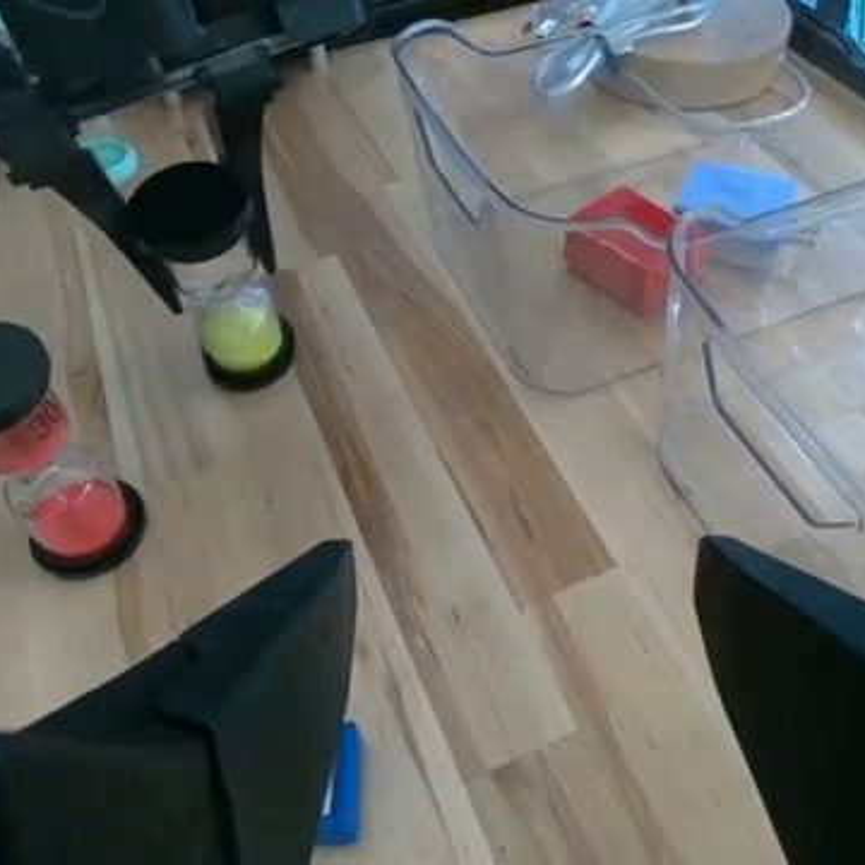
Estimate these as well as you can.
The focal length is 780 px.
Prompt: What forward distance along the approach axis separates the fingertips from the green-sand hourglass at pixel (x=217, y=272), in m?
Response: 0.212 m along the approach axis.

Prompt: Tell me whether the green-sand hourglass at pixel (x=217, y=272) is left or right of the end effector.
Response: I'd say left.

